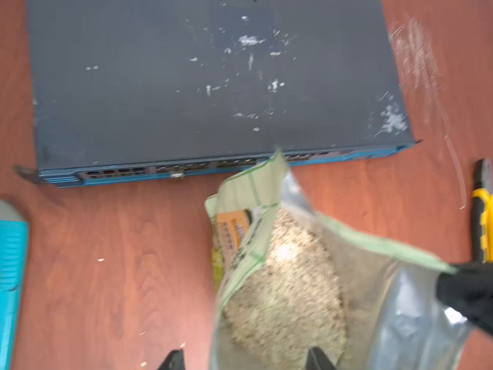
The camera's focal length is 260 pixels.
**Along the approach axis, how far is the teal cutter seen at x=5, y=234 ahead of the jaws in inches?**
5.8 inches

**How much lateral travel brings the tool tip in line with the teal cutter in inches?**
left 9.0 inches

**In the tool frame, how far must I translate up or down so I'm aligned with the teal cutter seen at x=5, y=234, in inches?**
down 1.6 inches

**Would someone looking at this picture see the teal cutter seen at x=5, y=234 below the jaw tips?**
no

